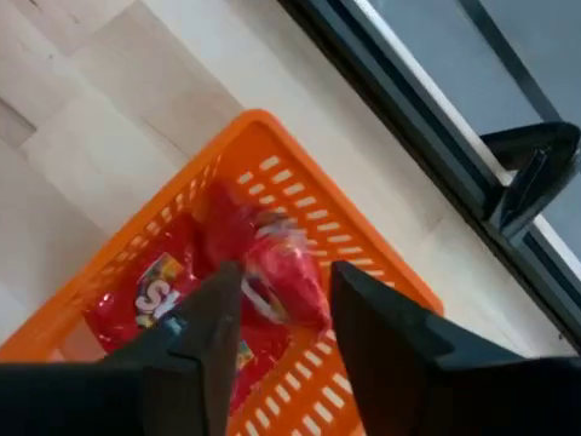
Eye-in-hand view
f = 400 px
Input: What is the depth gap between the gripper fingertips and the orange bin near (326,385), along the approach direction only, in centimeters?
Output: Close to 3.5 centimeters.
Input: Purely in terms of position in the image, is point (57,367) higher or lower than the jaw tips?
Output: In the image, point (57,367) appears lower than the jaw tips.
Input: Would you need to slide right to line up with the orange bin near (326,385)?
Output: Yes.
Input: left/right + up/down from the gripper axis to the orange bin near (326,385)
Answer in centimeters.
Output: It's 1.9 centimeters right and 7.0 centimeters down in the gripper's frame.
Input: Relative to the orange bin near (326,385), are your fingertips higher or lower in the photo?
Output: In the photo, the fingertips appear higher than the orange bin near (326,385).
